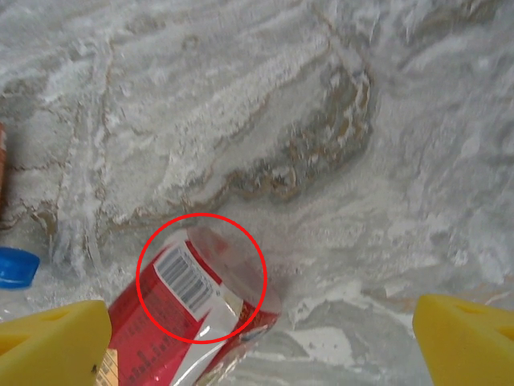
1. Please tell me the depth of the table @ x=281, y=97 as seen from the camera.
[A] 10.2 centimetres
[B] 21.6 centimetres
B
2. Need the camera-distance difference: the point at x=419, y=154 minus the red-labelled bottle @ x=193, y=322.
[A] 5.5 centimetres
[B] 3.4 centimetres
A
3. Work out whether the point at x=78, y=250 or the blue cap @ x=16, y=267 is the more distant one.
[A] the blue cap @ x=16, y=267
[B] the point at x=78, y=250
B
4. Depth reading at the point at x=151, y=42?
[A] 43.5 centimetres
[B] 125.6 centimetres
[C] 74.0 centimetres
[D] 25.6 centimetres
D
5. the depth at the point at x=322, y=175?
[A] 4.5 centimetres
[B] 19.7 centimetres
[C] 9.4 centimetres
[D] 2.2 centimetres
B
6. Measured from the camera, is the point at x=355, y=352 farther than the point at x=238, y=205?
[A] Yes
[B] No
B
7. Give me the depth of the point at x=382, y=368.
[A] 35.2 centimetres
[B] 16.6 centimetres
B
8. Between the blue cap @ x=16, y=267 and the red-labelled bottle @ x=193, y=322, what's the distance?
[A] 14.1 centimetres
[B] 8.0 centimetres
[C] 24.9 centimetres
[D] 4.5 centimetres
A
